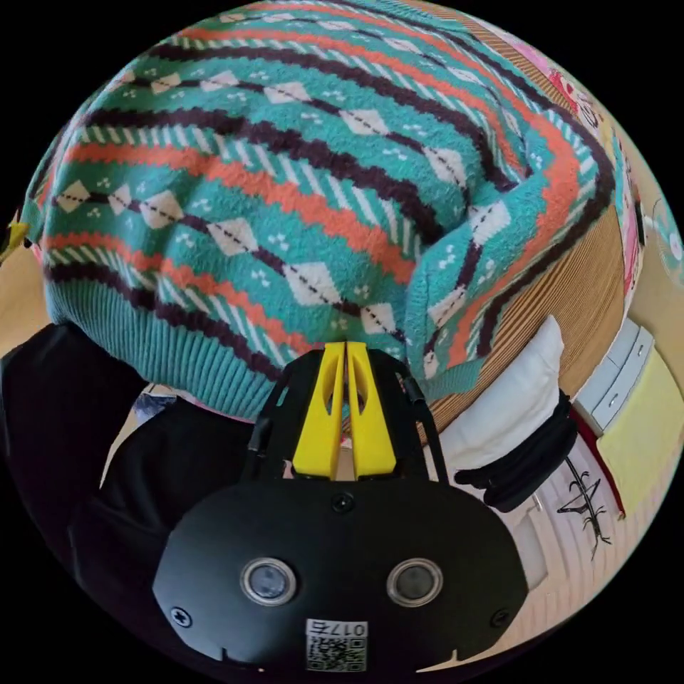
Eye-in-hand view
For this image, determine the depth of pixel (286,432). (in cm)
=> About 7.0 centimetres.
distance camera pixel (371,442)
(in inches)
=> About 2.6 inches.
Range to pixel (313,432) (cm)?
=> About 7.0 centimetres.
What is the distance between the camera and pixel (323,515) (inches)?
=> About 1.6 inches.
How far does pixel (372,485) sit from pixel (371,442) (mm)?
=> About 19 millimetres.
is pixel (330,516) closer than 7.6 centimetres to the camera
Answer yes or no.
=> Yes.
